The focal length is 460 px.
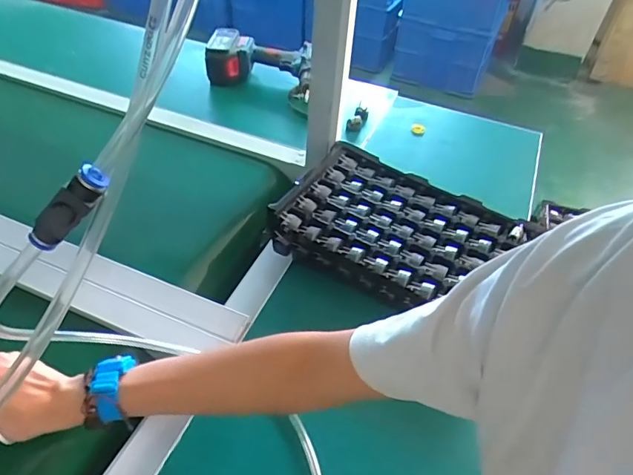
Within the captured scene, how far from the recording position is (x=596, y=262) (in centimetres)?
22.7

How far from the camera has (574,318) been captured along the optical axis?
225 millimetres

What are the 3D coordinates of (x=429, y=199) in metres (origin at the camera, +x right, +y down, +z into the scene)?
(0.162, -0.055, 0.664)

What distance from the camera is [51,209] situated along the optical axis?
21.7 centimetres

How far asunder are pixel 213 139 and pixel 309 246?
1.162ft

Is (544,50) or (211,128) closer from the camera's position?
(211,128)

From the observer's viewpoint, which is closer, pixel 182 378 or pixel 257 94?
pixel 182 378

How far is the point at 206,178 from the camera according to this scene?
883 mm

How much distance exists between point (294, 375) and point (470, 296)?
6.67 inches

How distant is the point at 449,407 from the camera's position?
32.4 cm

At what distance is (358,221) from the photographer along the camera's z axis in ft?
2.066

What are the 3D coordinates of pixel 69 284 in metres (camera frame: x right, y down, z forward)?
(-0.116, 0.022, 0.218)

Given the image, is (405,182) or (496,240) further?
(405,182)

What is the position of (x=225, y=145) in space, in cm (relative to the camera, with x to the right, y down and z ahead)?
(-16.4, -16.7, 83.9)

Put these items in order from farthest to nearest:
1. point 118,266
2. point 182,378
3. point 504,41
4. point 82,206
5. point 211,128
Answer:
point 504,41 → point 211,128 → point 118,266 → point 182,378 → point 82,206

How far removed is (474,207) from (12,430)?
0.595m

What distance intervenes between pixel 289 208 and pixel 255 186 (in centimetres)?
24.2

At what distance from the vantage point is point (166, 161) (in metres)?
0.885

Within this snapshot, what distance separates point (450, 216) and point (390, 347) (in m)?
0.356

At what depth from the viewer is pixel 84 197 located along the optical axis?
21.7cm

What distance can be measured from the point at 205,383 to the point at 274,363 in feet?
0.210

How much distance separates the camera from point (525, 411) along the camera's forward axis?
0.270 metres

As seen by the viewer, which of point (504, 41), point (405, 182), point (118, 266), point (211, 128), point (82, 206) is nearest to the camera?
point (82, 206)
